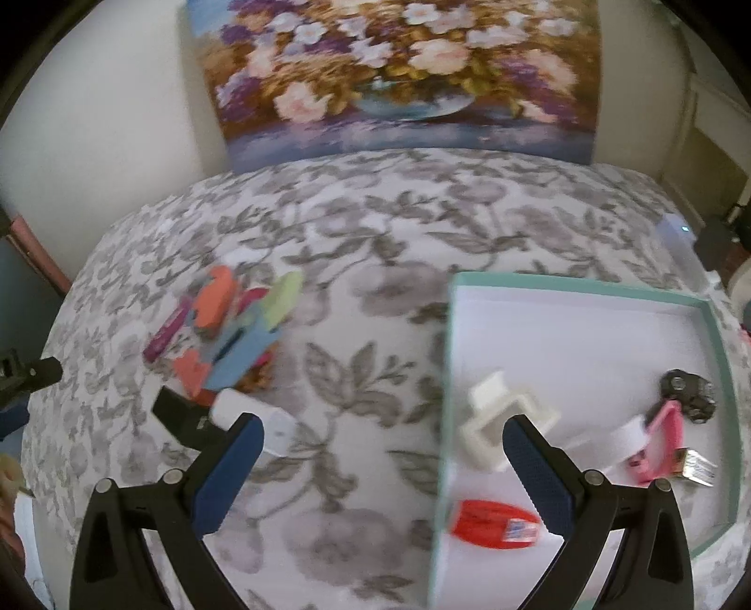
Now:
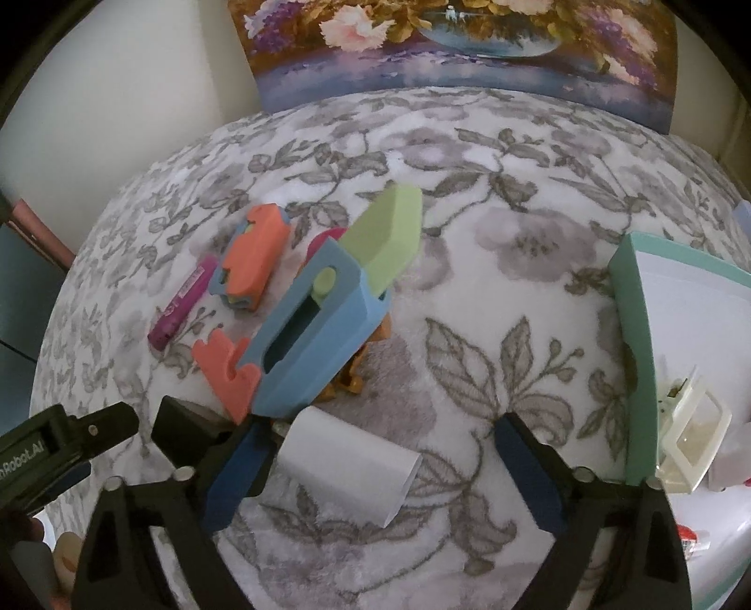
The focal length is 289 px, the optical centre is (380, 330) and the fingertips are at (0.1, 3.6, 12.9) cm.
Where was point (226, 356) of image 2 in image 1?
[193, 366]
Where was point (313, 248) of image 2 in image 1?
[246, 301]
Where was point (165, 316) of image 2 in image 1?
[156, 339]
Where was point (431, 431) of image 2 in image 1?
[303, 410]
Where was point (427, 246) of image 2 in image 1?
[318, 295]
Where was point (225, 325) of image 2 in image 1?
[194, 346]
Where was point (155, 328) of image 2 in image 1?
[148, 347]
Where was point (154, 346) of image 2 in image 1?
[146, 360]
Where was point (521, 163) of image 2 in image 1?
[406, 223]
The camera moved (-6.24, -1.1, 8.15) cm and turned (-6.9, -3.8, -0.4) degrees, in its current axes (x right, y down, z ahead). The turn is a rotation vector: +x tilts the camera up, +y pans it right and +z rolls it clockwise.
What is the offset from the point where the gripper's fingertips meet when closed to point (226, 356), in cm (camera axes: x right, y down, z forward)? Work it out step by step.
Same point in image 1: (193, 366)
Lens distortion: too large to triangulate
Depth by eye ≈ 11.7 cm
Right of the camera ≈ -7.0 cm
Down from the camera ≈ 1.2 cm
From the fingertips = (right, down, depth) − fingertips = (-7.0, 1.2, 11.7) − (0.1, 3.6, 12.9) = (-7.1, -2.4, -1.2) cm
Between the fingers? no
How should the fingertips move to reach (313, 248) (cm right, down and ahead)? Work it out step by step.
Same point in image 1: (246, 301)
Lens distortion: too large to triangulate
Depth by eye ≈ 12.7 cm
Right of the camera ≈ -3.1 cm
Down from the camera ≈ -3.8 cm
From the fingertips = (right, down, depth) − fingertips = (-3.1, -3.8, 12.7) − (0.1, 3.6, 12.9) = (-3.2, -7.4, -0.2) cm
Between the fingers? no
